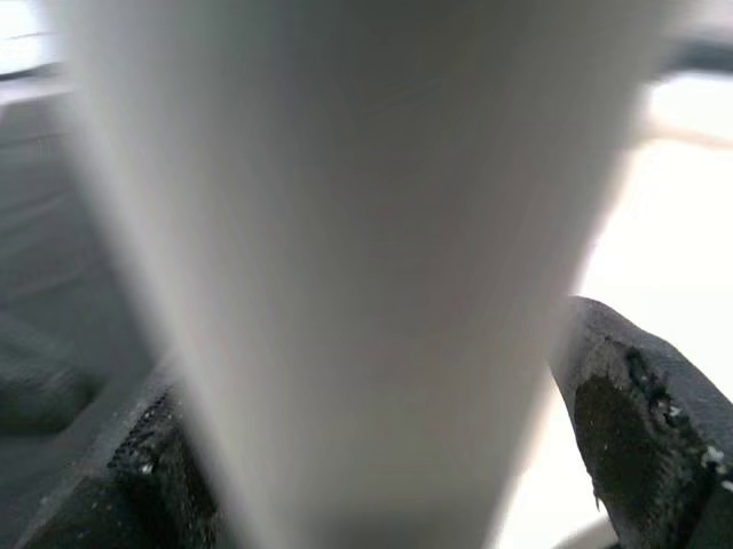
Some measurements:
How far does the camera sit from the surface at column 663, row 431 (cm)? Digits only. -> 6.2
How far does the camera sit from the surface at column 255, row 265 (cm)? Digits only. -> 4.7
How far does the camera sit from the surface at column 170, row 382 (cm)? Digits only. -> 6.8
How far does the camera sit from the surface at column 574, row 56 (cm)? Digits only. -> 3.8
How far does the camera sit from the surface at column 651, row 413 (cm)? Digits only. -> 6.4
How far does the camera sit from the surface at column 597, row 422 (cm)? Digits only. -> 7.4
Checking: how far is the surface at column 167, row 22 from my camera right now (cm)? Digits only. -> 3.6
